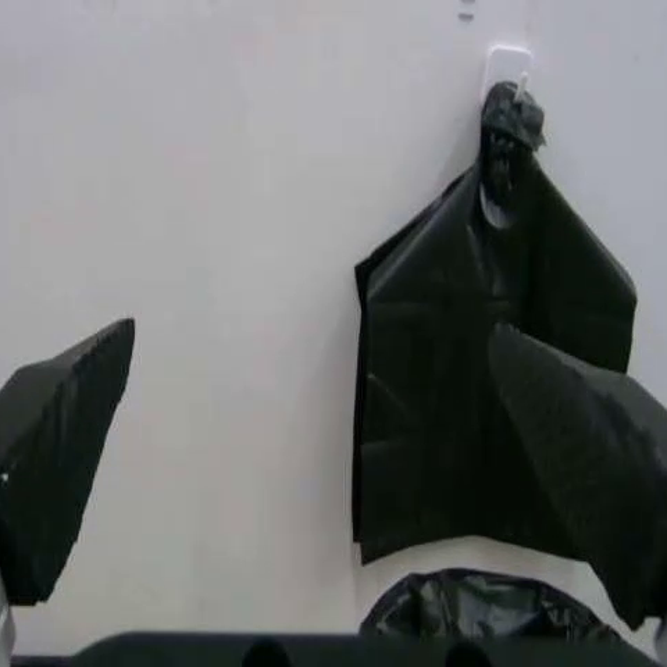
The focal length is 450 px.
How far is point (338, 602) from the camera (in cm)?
61.2
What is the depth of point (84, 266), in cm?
52.3
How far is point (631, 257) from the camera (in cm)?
53.4
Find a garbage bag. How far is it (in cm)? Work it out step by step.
Position in the image: (499, 250)
Edges: (362, 321), (631, 326)
Size in pixels = sqrt((631 - 362)^2 + (326 - 321)^2) = 269 px
Physical size: about 30.3 cm
Distance = focal length * physical size / size in pixels = 450 * 30.3 / 269 = 50.7 cm
